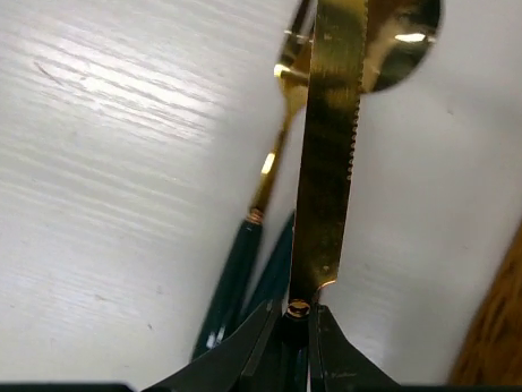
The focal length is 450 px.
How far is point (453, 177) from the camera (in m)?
0.204
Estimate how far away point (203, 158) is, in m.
0.187
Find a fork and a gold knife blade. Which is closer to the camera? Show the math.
Fork: at (221, 321), depth ≈ 20.4 cm
Gold knife blade: at (339, 40), depth ≈ 12.4 cm
Depths: 12.4 < 20.4
Closer: gold knife blade
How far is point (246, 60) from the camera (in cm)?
17.9
